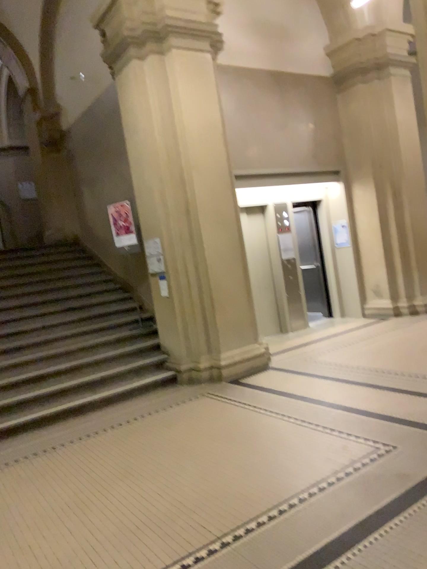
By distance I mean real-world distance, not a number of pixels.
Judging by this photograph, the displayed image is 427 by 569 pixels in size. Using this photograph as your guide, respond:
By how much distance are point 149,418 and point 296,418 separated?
4.80 ft

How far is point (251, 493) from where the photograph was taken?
289 cm

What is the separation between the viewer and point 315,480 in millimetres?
2932

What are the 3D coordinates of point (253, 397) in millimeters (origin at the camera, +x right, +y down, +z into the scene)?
(418, 1218, 4805)

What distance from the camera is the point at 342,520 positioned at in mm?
2482

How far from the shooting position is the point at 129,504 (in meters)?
3.00

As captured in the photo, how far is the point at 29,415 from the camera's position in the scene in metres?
4.77

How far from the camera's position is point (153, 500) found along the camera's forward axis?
300cm

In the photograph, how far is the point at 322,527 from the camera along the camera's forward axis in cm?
245

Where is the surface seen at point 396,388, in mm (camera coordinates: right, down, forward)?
(1715, 1036, 4414)

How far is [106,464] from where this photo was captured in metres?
3.68

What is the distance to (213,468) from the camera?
3.30m

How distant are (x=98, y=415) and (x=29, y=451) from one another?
816mm

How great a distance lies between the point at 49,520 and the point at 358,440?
2162 millimetres

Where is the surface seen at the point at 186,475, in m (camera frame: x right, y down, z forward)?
(-0.18, 1.37, 3.26)
